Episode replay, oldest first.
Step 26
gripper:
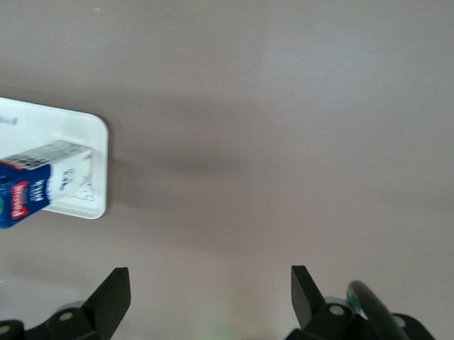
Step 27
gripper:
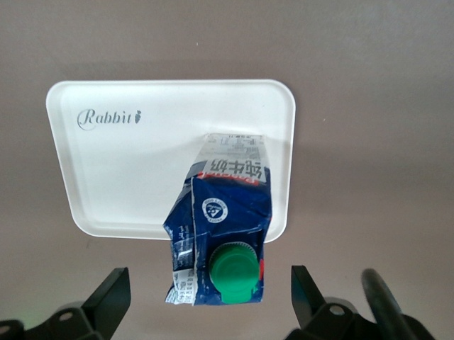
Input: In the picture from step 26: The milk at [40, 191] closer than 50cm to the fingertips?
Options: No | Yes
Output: Yes
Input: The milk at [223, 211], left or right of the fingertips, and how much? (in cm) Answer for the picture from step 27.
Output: Right 0.8cm
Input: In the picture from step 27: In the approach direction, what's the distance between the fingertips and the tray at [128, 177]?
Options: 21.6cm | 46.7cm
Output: 21.6cm
